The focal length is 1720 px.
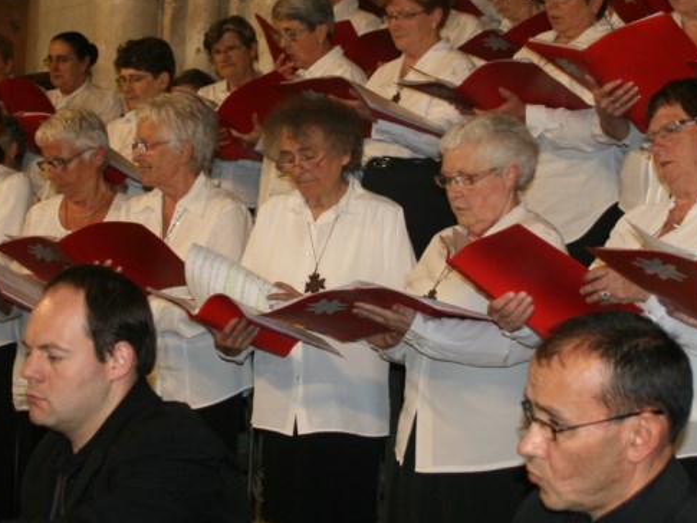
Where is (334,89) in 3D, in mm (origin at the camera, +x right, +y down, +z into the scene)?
(-46, -546, 5464)

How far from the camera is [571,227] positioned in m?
5.69

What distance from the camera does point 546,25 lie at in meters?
5.86

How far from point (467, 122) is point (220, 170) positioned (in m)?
2.75

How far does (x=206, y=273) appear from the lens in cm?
454

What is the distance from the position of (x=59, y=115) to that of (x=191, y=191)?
643mm

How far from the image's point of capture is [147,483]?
298cm

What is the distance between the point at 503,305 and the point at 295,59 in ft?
9.32

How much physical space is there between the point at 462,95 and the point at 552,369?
109 inches

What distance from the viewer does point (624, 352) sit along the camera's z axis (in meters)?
2.54

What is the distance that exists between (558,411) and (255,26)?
6.95 metres

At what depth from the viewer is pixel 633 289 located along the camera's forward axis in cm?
386

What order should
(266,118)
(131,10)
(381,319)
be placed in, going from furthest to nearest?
(131,10) > (266,118) > (381,319)

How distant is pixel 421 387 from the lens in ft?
15.1

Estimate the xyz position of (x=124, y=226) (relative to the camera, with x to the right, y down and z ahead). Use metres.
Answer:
(-0.61, -0.10, 4.68)

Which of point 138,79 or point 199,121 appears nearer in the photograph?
point 199,121

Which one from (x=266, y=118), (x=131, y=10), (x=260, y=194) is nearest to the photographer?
(x=266, y=118)

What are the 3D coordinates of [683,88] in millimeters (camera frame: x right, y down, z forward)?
(834, -432, 4307)

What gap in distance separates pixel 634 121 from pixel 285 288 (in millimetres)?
1106

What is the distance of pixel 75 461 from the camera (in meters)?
3.17

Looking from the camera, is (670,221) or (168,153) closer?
(670,221)

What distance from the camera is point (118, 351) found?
3.16 m

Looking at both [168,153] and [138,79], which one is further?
[138,79]
